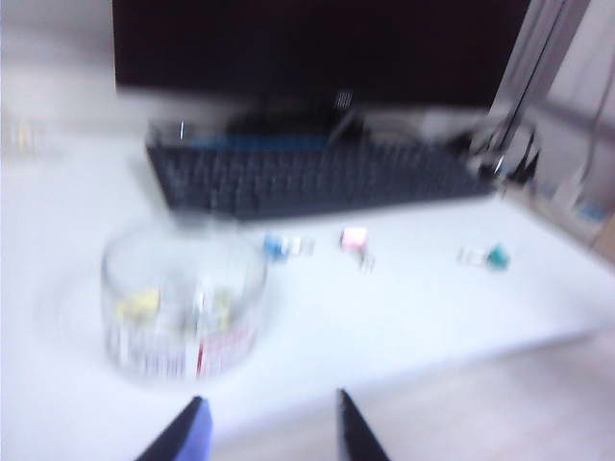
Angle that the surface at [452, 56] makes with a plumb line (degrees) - 2°
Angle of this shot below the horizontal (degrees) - 31°
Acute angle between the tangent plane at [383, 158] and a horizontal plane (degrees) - 5°
